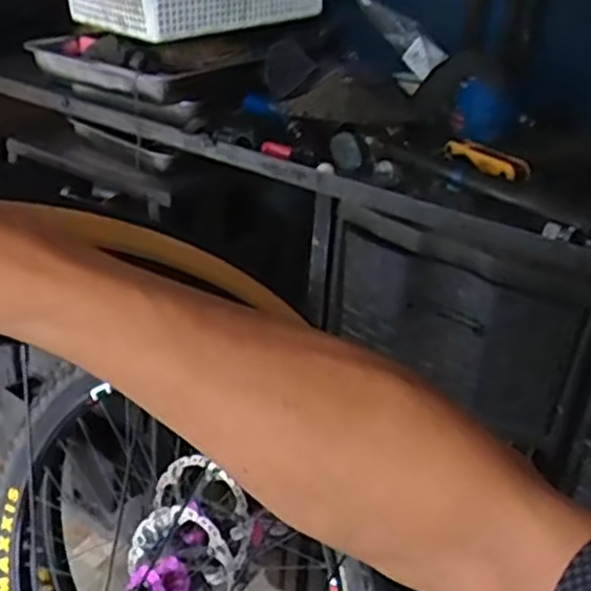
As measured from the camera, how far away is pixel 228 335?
29.1cm

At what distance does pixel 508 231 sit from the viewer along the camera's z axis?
0.790 m

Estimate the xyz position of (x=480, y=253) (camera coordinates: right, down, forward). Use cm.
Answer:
(20.5, -4.7, 82.4)

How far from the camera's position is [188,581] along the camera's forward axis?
1022 millimetres

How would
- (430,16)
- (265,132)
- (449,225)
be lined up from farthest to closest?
(430,16), (265,132), (449,225)

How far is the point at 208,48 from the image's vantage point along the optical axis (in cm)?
108.1

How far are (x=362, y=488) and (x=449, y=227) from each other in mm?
578

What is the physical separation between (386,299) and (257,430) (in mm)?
648

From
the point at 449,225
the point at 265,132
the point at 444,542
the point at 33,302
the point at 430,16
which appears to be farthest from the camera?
the point at 430,16

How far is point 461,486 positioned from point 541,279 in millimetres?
552

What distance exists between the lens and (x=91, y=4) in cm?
104.1

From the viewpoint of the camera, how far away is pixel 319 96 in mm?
960

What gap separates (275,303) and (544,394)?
1.715 ft

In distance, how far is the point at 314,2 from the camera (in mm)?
1168

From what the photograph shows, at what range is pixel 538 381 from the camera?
0.855m

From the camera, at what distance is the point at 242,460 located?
295mm

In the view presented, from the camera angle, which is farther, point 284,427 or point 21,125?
point 21,125

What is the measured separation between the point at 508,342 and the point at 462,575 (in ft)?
1.911

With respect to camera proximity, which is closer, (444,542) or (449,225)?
(444,542)

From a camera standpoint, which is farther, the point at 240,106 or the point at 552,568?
the point at 240,106

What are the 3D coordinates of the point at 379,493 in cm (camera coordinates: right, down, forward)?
(3.4, 8.1, 29.9)

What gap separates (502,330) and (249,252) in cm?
65.8

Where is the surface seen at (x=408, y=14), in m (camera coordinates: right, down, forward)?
(0.179, -0.446, 1.194)
